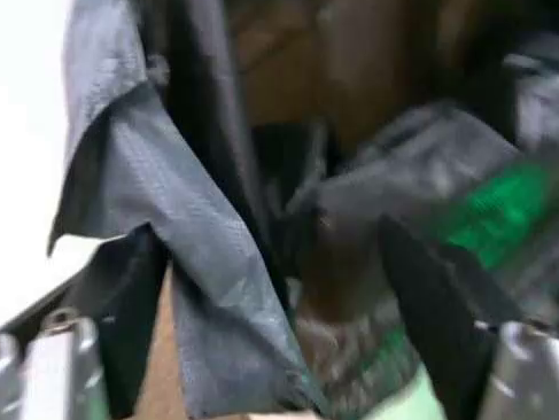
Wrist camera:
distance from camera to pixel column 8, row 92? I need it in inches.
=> about 14.8 in
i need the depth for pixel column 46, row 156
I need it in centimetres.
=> about 41.6 cm
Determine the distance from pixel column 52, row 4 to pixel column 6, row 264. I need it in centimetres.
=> about 23.1 cm
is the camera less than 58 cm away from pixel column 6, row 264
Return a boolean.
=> true
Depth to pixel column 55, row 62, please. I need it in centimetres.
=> about 39.9 cm
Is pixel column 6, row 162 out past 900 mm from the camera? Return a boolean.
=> false
